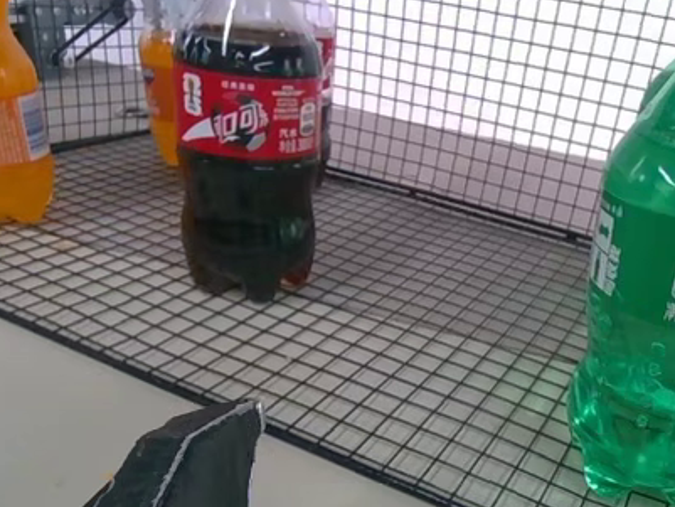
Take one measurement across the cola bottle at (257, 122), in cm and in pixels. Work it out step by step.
Actual size ≈ 5.9 cm
Opposite edges: (179, 122), (320, 122)
Apparent size = 320 - 179 = 141 px
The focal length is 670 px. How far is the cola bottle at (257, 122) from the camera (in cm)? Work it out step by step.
Distance from the camera = focal length · actual size / apparent size = 670 · 5.9 / 141 = 28.0 cm
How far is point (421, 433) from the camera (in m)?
0.243
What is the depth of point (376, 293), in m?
0.339
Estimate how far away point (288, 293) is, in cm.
32.8
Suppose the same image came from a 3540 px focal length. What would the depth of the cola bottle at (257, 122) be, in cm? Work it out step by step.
Distance from the camera = focal length · actual size / apparent size = 3540 · 5.9 / 141 = 148.1 cm
